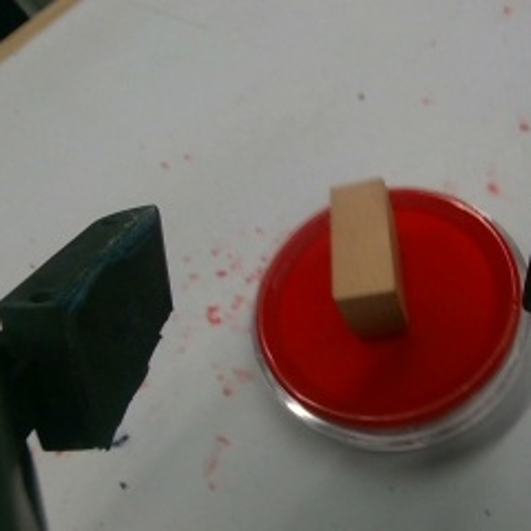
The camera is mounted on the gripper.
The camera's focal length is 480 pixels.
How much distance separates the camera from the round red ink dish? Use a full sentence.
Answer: The camera's distance to the round red ink dish comes out to 0.127 m.
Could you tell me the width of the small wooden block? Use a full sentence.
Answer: The small wooden block is roughly 0.015 m across.
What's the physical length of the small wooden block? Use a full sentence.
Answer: The span of the small wooden block along its longest direction is 0.040 m.
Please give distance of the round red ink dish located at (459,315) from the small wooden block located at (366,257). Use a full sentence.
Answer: The straight-line distance between the round red ink dish and the small wooden block is 0.032 m.
